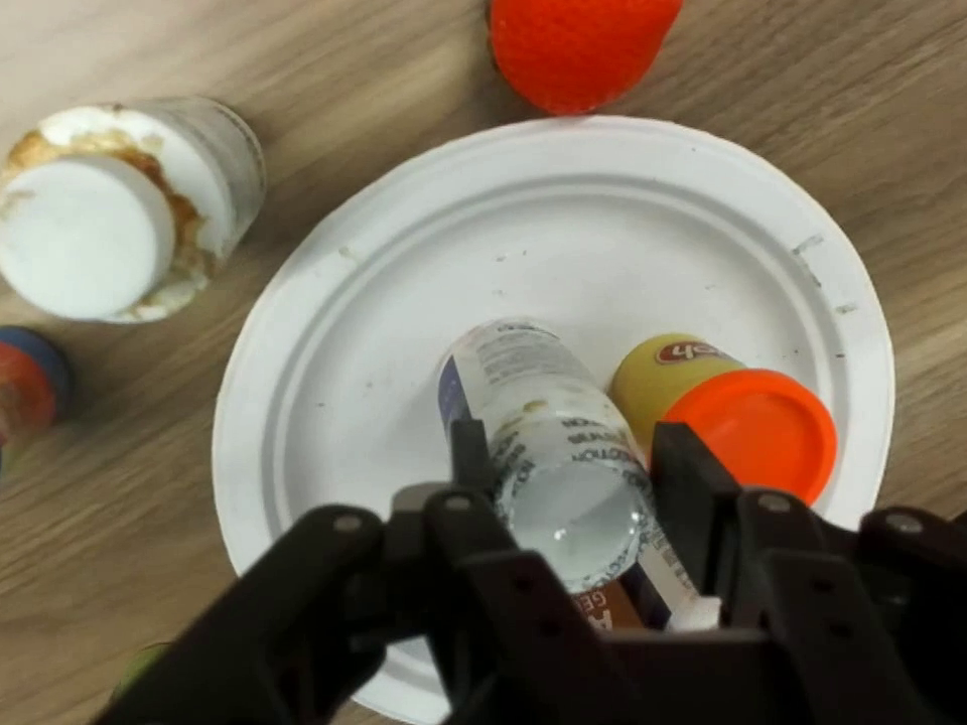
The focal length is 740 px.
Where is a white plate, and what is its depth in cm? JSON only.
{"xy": [611, 228], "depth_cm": 22.5}
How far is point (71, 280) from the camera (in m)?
0.124
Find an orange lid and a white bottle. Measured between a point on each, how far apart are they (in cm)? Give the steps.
Orange lid: at (760, 419), depth: about 19.4 cm
White bottle: at (133, 179), depth: about 12.3 cm
Offset in the image plane: about 14.2 cm
Depth offset = 19.4 - 12.3 = 7.1 cm
Total distance = sqrt(offset in the image plane^2 + depth offset^2) = sqrt(14.2^2 + 7.1^2) = 15.9 cm
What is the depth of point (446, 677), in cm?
11.5
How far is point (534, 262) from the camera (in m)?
0.228
